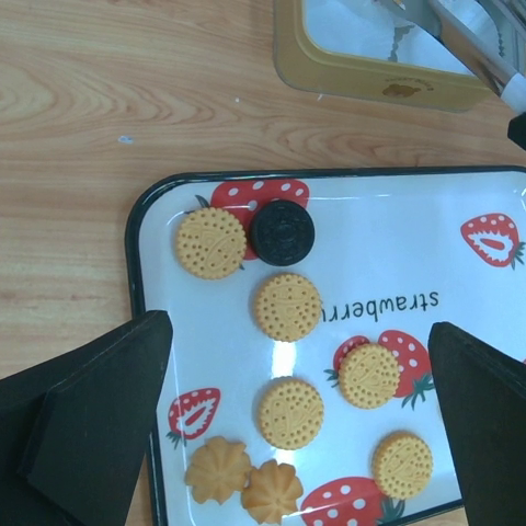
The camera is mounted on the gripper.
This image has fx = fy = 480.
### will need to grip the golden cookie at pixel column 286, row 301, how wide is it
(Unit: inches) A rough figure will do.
2 in

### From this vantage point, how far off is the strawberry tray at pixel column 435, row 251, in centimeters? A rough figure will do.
38 cm

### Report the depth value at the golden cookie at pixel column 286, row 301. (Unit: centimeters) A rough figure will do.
33 cm

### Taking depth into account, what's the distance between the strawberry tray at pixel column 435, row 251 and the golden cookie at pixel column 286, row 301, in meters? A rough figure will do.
0.14 m

